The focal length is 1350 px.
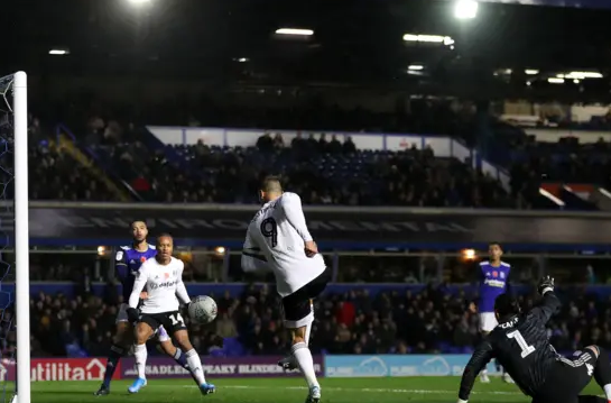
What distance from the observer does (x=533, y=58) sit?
39521 millimetres

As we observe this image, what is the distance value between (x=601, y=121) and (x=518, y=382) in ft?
104

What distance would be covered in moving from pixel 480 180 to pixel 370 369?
32.5 ft

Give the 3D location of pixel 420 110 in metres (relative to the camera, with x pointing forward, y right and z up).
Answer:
(41.09, 3.51, 2.76)

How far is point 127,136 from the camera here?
35.9 metres

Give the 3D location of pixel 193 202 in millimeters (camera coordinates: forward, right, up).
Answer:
(33841, -2803, -28)

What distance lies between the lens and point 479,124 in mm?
40371

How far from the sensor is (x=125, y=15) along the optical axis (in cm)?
3198

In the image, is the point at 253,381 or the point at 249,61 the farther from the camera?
the point at 249,61

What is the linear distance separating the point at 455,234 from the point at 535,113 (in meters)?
7.72

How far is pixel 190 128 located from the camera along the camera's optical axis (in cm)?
3730

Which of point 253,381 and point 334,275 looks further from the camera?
point 334,275

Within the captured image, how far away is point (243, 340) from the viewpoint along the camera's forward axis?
30.9 m

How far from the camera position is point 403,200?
36.2 m

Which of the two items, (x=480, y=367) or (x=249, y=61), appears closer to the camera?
(x=480, y=367)

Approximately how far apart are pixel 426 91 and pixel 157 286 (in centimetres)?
2747

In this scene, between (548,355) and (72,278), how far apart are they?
21432 mm

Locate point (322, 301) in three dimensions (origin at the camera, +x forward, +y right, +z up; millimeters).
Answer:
(32699, 406, -2409)

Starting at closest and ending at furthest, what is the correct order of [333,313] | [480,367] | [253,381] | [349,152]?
[480,367] → [253,381] → [333,313] → [349,152]

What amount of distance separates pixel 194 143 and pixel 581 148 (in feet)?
40.0

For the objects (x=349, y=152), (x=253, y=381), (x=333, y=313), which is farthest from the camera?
(x=349, y=152)

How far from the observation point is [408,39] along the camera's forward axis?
119 ft

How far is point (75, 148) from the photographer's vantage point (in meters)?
34.5
